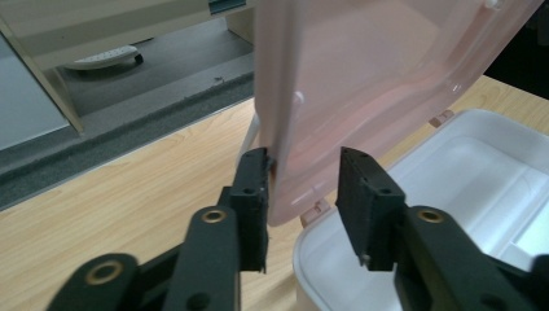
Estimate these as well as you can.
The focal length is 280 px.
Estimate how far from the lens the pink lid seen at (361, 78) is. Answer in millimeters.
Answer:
Roughly 172mm.
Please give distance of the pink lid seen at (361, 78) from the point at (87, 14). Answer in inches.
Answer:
Roughly 52in.
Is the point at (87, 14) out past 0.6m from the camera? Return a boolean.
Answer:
True
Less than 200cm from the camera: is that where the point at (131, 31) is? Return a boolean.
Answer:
True
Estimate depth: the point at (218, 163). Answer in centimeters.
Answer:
Roughly 38cm.
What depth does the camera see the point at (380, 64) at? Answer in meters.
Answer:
Roughly 0.18m.
